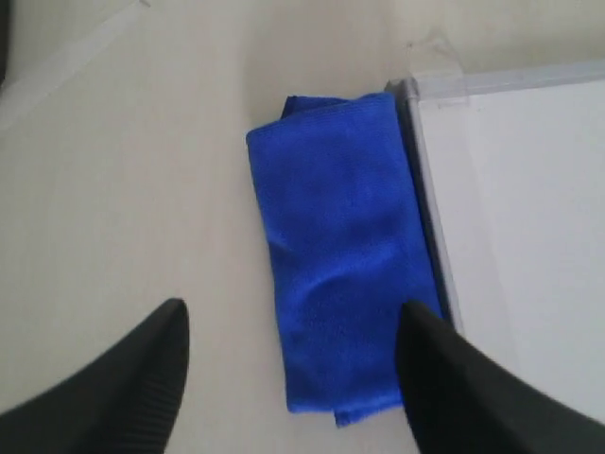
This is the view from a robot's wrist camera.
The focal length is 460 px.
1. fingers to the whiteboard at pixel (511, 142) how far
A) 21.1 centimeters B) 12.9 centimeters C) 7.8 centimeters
A
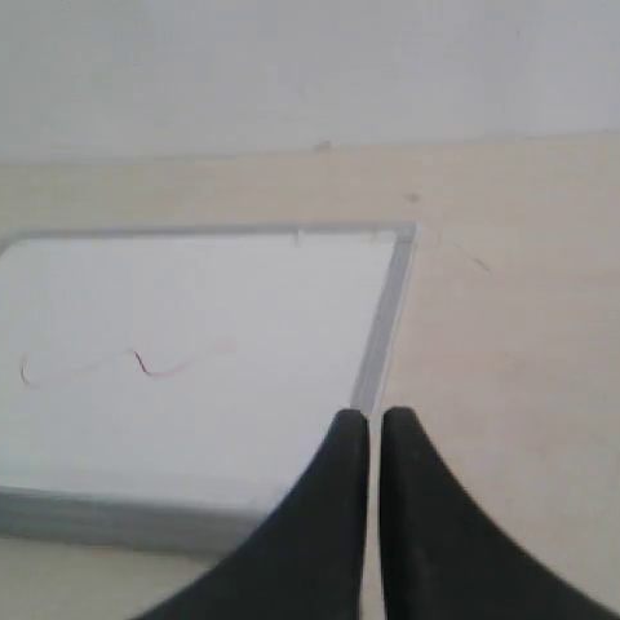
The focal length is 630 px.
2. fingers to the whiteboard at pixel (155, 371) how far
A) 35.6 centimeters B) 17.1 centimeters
A
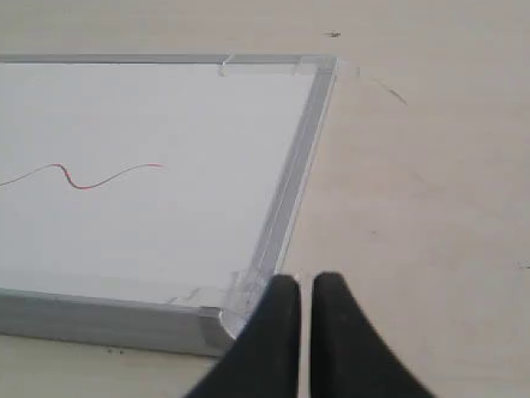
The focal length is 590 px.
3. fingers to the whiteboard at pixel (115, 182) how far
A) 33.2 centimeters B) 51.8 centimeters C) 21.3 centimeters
A
